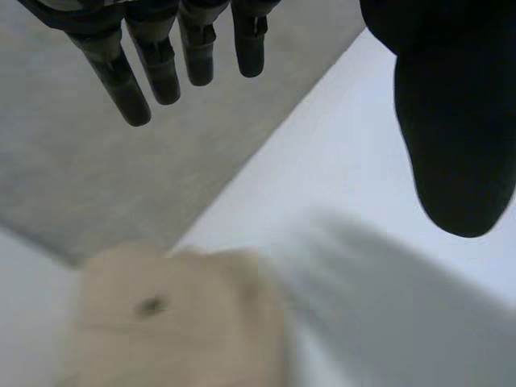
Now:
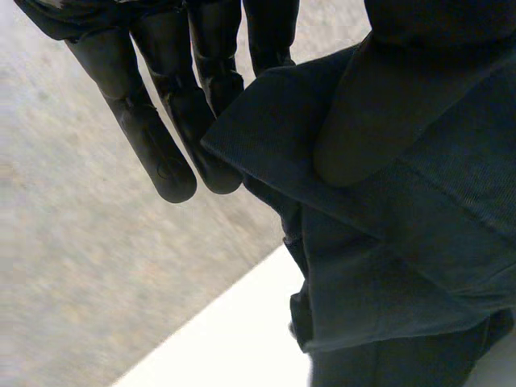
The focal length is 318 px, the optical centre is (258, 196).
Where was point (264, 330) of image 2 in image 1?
[340, 119]
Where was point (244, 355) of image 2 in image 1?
[326, 141]
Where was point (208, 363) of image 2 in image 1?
[290, 162]
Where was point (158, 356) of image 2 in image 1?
[238, 182]
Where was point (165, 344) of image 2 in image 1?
[241, 173]
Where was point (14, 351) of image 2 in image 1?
[116, 195]
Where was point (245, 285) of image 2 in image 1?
[306, 105]
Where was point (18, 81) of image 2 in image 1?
out of view
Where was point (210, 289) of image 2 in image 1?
[271, 118]
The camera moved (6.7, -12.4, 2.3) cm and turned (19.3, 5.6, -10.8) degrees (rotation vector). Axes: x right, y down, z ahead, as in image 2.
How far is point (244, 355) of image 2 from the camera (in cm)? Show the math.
In image 1: (326, 141)
Lens distortion: small
Corrected for the turn = (326, 141) rotated by (-19.3, -5.6, 10.8) degrees = (293, 259)
Parallax in y = 259 - 355 = -96 px
Pixels from centre = 259 - 196 = 63 px
Depth = (focal length * move down - pixels from centre * move ahead) / parallax = (318 * (-12.4) - 63 * 2.3) / (-96) = (-3943.2 - 144.9) / (-96) = -4088.1 / (-96) = 42.6 cm
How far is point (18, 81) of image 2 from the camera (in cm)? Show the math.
In image 1: out of view, so can't triangulate
Estimated depth ≈ 52.8 cm
